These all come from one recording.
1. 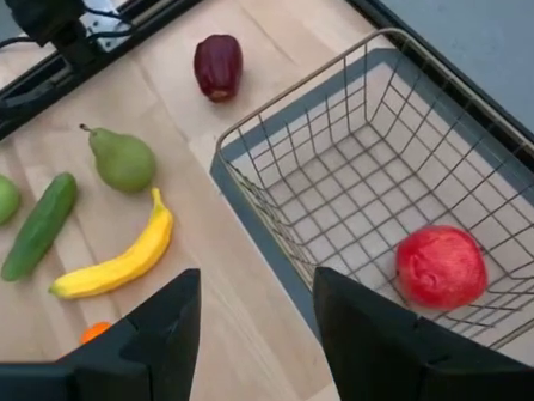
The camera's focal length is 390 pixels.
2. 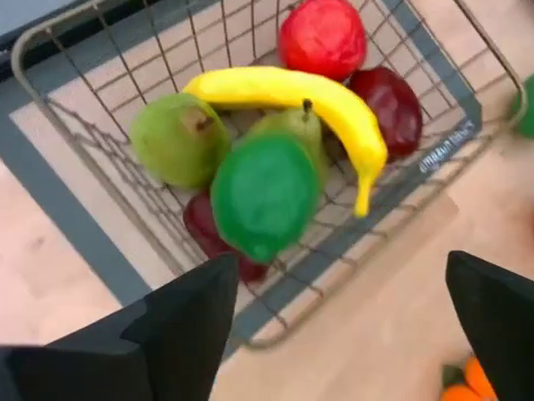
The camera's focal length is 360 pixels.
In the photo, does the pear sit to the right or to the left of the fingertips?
Left.
